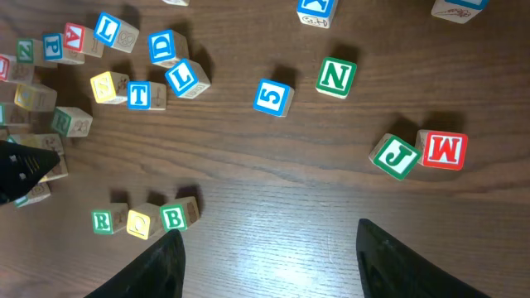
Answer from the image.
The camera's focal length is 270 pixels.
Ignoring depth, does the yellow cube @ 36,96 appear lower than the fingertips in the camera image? no
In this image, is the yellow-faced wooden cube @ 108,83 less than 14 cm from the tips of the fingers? no
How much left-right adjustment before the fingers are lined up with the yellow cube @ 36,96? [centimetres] left: 29.5 cm
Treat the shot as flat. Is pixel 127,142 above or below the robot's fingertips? above
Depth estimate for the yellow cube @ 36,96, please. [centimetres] 34.4 cm
